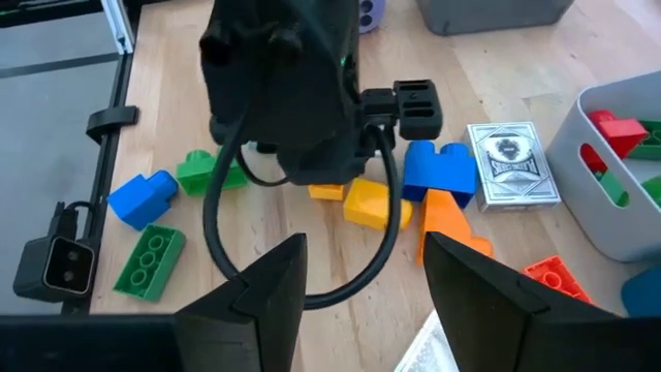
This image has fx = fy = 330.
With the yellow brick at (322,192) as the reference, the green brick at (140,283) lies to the left in the picture.
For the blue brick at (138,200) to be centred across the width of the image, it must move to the right.
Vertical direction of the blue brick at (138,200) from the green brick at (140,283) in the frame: up
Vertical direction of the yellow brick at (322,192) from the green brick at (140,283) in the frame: up
